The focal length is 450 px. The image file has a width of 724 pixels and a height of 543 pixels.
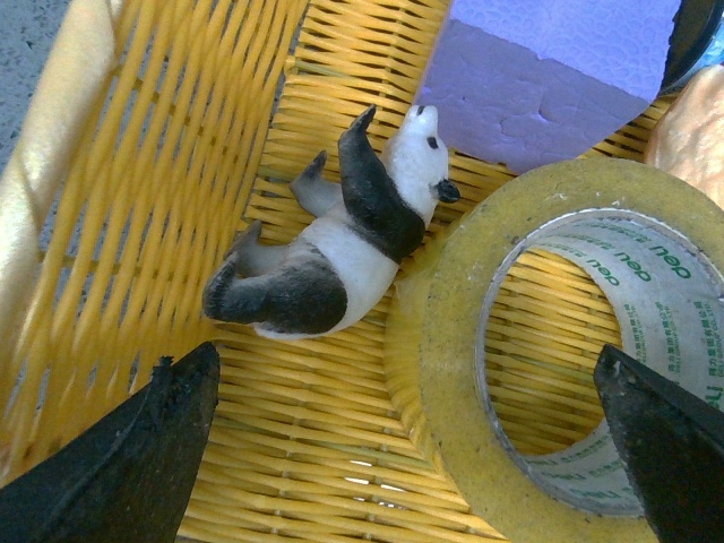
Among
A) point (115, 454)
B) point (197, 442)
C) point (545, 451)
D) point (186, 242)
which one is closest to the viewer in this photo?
point (115, 454)

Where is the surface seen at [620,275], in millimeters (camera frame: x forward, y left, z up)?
(154, -89, 1)

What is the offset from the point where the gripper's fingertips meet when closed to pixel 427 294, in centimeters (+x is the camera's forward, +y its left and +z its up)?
(1.0, -0.6, 1.4)

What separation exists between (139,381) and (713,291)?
160 mm

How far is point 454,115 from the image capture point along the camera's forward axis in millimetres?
148

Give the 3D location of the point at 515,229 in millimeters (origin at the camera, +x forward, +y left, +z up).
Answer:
(115, -39, 13)

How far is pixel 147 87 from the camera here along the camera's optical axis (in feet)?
0.36

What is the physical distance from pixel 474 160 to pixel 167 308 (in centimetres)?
12.0

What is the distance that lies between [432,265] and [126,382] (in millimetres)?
84

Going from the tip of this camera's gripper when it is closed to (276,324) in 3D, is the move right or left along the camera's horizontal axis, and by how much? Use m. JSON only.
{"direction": "left", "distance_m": 0.033}

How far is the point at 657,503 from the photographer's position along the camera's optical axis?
8.2 cm

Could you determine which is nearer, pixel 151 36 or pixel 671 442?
pixel 671 442

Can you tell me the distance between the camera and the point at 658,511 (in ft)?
0.27

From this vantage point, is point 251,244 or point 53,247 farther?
point 251,244

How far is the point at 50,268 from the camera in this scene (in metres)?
0.09

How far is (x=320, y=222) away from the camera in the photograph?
132mm

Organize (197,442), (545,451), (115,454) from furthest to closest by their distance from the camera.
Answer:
(545,451) → (197,442) → (115,454)

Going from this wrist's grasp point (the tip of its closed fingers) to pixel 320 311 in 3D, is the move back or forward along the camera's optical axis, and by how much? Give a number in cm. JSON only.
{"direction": "forward", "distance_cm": 2.0}

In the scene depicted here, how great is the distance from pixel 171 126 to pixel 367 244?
61mm

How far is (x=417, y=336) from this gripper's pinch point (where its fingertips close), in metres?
0.01

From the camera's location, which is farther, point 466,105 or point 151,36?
point 466,105

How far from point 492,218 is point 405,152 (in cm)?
3.4

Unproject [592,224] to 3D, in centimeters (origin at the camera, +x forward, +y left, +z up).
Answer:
(12.8, -6.6, 1.5)

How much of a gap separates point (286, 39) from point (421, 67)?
52 mm

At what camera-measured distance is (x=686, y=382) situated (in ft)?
0.45

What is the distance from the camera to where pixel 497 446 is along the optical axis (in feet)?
0.35

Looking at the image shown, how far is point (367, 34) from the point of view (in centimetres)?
17.5
